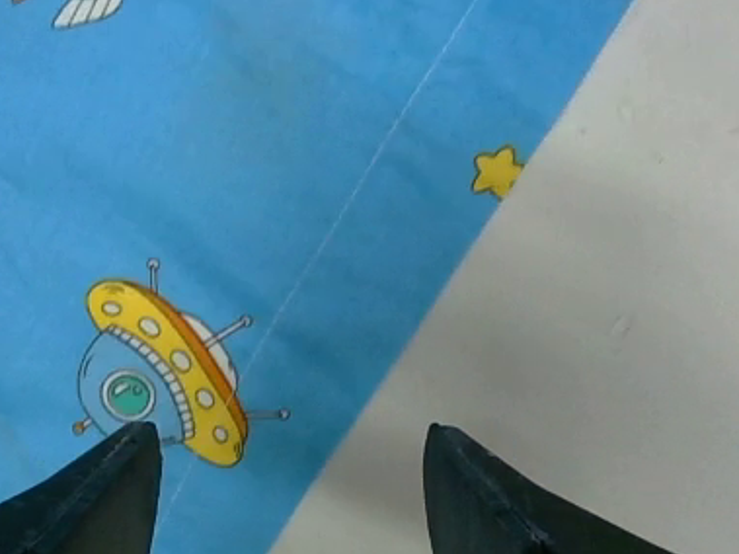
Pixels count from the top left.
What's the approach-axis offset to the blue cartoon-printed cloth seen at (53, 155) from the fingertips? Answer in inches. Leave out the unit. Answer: 2.8
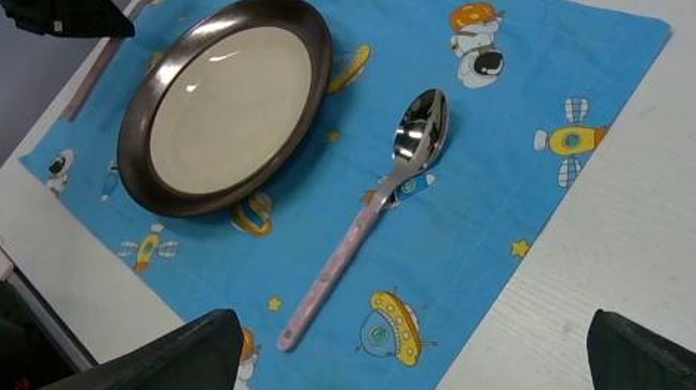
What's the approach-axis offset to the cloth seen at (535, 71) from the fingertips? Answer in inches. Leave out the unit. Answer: 10.9
